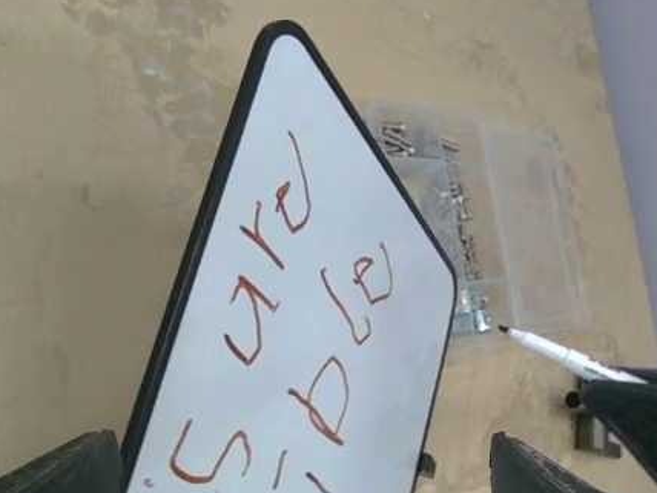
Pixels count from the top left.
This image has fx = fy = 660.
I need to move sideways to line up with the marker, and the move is 123 mm right.
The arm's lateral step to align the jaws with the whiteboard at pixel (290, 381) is 13 mm left.
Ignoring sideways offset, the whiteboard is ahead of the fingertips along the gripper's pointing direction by 111 mm.
